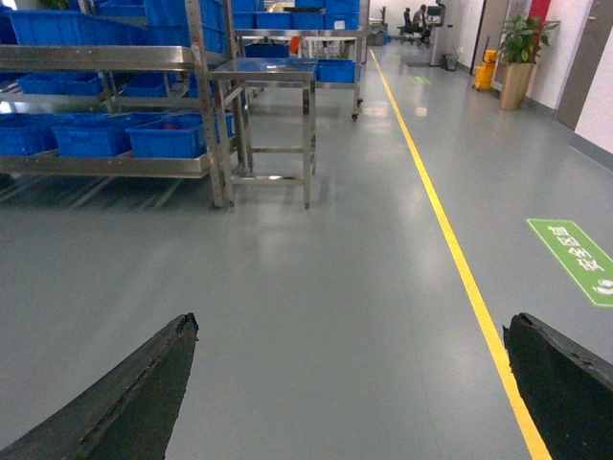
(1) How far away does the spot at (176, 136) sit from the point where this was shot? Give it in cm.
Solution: The depth is 203.5 centimetres.
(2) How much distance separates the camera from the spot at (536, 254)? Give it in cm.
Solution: 194.9 centimetres or so.
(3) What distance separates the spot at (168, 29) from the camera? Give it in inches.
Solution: I'd say 86.0 inches.
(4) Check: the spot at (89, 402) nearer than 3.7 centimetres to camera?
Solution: nope
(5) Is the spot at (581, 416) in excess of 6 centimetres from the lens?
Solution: yep
